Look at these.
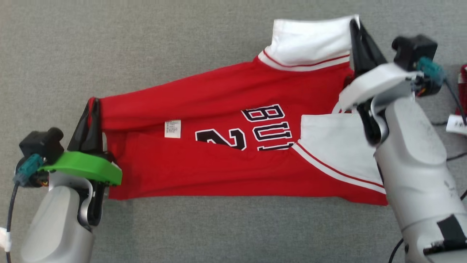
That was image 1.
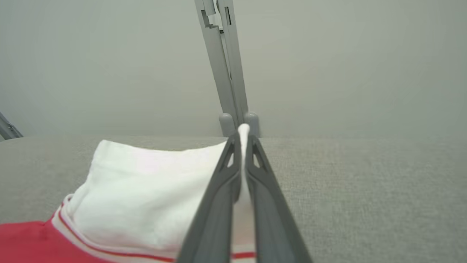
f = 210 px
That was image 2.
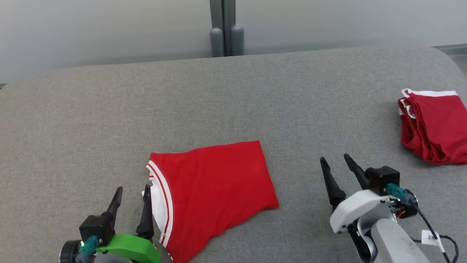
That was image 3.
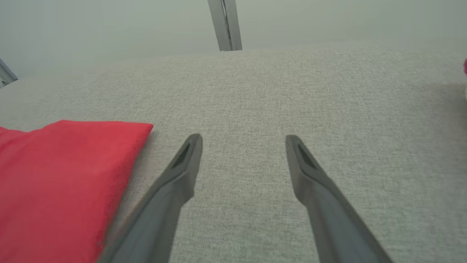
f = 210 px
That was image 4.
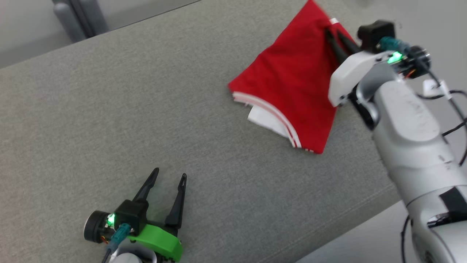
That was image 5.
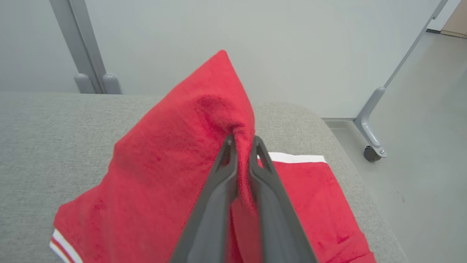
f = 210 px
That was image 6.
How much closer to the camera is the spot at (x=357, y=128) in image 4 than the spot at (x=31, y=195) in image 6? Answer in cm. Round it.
3 cm

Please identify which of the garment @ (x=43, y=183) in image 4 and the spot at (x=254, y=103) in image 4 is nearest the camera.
The garment @ (x=43, y=183) in image 4

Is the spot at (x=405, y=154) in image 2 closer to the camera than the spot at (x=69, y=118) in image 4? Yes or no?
Yes

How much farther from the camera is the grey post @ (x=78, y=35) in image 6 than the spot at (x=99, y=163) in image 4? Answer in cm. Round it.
35 cm

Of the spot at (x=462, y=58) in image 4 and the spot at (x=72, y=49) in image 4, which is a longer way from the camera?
The spot at (x=72, y=49) in image 4

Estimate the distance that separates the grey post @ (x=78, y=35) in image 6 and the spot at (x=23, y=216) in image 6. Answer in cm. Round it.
~50 cm

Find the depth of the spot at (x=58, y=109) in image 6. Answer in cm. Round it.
~32 cm

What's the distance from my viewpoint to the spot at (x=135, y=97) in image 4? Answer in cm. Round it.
~31 cm

